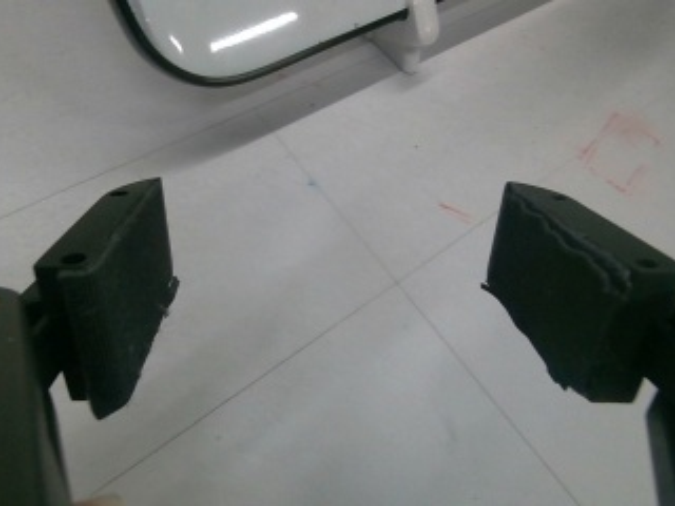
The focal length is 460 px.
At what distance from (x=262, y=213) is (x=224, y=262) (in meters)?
0.024

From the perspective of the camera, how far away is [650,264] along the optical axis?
0.078 metres

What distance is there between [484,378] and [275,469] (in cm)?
7.4

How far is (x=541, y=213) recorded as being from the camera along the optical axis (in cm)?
9.3

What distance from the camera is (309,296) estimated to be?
0.155 m

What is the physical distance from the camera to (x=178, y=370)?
0.440 feet

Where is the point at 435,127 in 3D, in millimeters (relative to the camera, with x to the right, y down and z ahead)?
(42, -54, 201)

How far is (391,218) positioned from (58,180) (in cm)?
12.1

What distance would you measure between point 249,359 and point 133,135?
9.7cm

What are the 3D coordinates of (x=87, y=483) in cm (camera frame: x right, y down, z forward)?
(-6.6, 6.1, 11.6)

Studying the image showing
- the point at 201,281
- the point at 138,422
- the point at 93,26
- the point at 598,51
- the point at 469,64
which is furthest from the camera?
the point at 598,51

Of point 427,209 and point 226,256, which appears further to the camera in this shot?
point 427,209

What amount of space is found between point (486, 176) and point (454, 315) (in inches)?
2.58

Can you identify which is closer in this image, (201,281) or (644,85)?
(201,281)

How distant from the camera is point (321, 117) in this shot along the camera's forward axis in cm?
18.9

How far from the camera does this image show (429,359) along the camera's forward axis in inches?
6.08

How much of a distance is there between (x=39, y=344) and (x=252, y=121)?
0.133 m

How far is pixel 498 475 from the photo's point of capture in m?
0.143

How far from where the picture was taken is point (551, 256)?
9.0cm

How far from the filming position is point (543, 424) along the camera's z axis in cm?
15.3

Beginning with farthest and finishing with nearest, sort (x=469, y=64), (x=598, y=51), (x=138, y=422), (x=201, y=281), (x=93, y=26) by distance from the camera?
(x=598, y=51)
(x=469, y=64)
(x=93, y=26)
(x=201, y=281)
(x=138, y=422)

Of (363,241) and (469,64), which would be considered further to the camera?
(469,64)

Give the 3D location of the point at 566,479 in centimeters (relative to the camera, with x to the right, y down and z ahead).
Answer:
(7.1, 7.1, 14.7)
